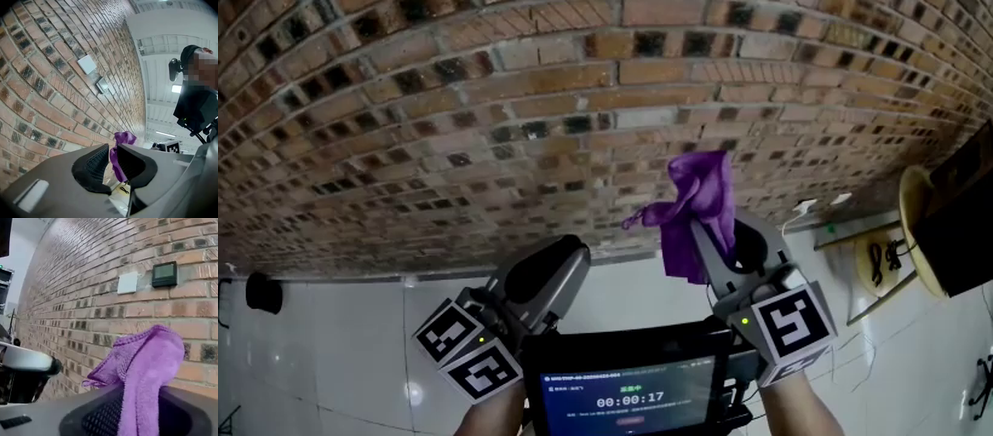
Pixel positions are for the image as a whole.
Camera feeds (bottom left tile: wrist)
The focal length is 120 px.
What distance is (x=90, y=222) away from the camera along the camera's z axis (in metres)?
0.891

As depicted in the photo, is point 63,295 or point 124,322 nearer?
point 124,322

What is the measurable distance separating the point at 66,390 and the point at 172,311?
2.622 ft

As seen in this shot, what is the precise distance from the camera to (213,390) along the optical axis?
20.6 centimetres

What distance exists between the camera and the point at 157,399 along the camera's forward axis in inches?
2.89

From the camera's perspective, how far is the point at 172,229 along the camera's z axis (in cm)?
34.1

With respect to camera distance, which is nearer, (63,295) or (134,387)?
(134,387)

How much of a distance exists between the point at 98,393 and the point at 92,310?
1.806 feet

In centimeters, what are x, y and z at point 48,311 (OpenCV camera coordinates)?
(-58.1, -14.0, 111.1)

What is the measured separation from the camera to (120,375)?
0.315ft

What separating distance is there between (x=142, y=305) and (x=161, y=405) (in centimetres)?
36.8

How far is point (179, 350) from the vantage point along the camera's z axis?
9.4 centimetres

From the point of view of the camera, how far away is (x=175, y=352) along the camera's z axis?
93 mm

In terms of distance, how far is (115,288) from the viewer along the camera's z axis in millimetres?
511

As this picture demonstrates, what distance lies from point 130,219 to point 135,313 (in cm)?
58.1

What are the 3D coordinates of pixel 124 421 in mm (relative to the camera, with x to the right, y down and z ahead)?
(8, 70, 73)

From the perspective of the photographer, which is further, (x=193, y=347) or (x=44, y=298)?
(x=44, y=298)
